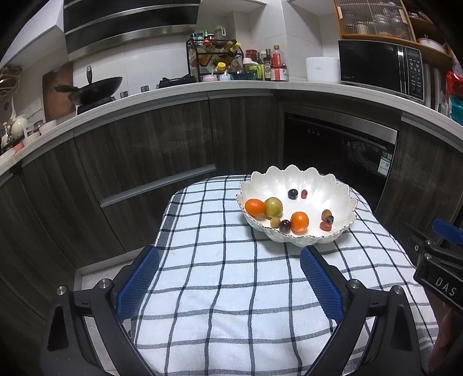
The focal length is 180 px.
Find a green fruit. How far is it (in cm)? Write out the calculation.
Location: (274, 206)
Edges: (273, 197), (273, 217)
Size in pixels = 217 - 197 = 20 px
Physical size: about 4.6 cm
Depth = focal length * physical size / size in pixels = 180 * 4.6 / 20 = 41.4 cm
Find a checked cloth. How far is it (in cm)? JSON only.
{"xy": [230, 303], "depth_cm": 25.0}
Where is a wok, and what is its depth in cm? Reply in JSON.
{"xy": [102, 89], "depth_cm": 56.9}
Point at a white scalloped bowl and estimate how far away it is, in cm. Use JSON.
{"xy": [325, 193], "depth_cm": 43.9}
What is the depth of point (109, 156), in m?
0.593
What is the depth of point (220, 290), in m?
0.273
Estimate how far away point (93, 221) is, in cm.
66.2
